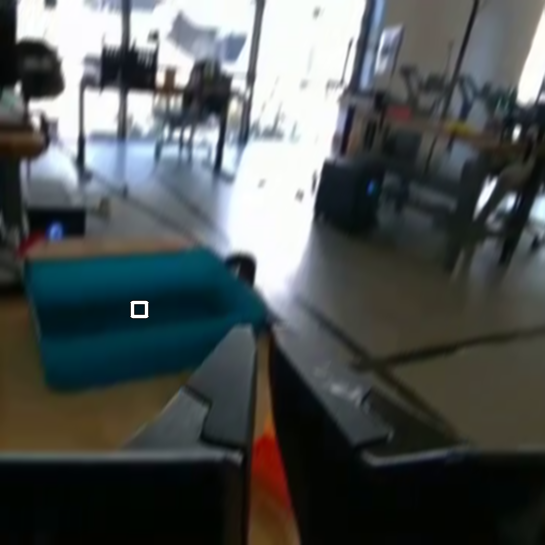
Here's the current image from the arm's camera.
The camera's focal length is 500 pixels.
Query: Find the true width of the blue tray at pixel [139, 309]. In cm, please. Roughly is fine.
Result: about 27 centimetres
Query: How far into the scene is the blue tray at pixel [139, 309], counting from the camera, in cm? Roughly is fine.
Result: about 66 centimetres
